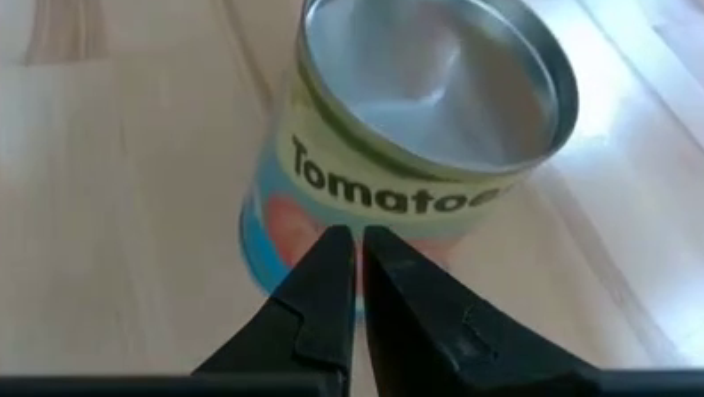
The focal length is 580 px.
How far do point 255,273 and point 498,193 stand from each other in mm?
93

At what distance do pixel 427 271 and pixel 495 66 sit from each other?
0.239ft

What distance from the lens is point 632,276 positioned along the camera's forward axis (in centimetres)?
24.4

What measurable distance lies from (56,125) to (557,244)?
199 millimetres

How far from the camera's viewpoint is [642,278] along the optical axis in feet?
0.81

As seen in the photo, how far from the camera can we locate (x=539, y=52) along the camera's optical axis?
0.15 m

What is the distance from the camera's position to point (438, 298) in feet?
0.26

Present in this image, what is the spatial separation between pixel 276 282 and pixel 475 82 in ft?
0.29

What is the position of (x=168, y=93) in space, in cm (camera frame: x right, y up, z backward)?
(-7.3, 4.1, -22.3)

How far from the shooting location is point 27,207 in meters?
0.18

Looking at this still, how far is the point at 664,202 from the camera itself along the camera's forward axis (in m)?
0.27

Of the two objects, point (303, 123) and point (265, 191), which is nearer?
point (303, 123)

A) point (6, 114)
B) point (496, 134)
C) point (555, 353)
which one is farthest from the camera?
point (6, 114)

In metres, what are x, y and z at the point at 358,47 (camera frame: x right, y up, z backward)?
(0.001, 0.034, -0.130)

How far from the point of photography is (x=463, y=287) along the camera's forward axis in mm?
82

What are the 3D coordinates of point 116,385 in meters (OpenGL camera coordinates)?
(-0.015, -0.012, -0.036)

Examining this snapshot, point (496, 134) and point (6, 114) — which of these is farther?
point (6, 114)

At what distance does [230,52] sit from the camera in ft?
0.80

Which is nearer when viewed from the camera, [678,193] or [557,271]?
[557,271]

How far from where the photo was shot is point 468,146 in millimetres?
123

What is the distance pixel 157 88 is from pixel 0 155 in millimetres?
62

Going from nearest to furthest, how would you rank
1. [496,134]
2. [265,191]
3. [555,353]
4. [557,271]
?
[555,353]
[496,134]
[265,191]
[557,271]
